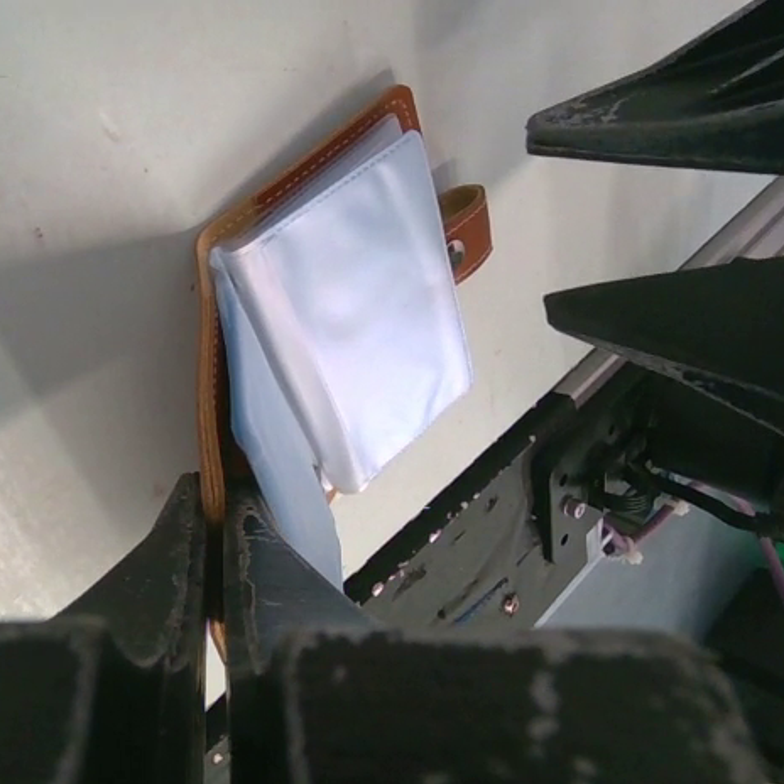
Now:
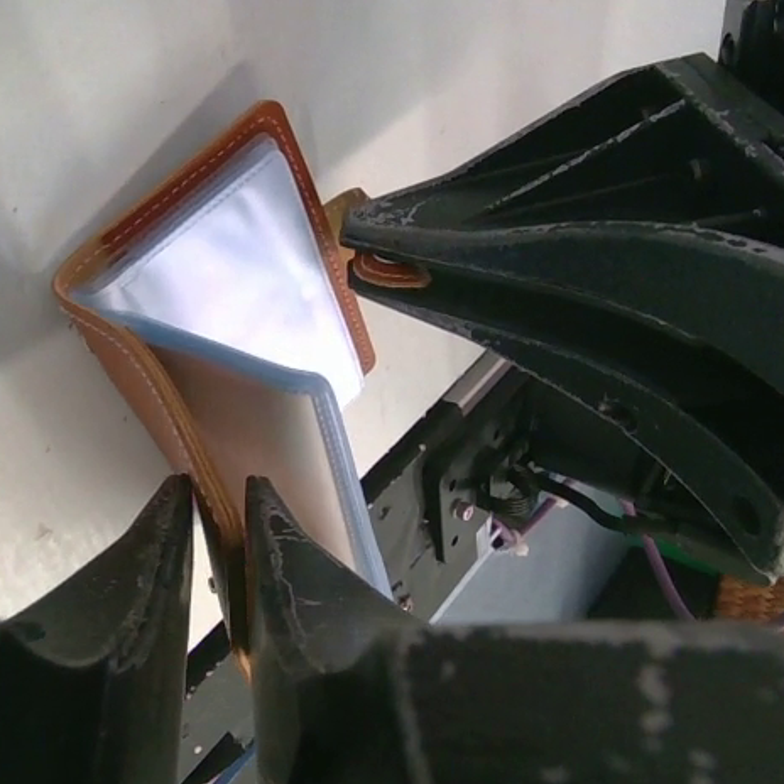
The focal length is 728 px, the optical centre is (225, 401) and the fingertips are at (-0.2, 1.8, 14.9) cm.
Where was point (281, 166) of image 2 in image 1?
[417, 146]
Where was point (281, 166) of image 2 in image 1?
[417, 146]
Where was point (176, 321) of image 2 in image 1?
[305, 291]
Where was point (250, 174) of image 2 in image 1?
[388, 151]
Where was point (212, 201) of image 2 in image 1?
[350, 173]
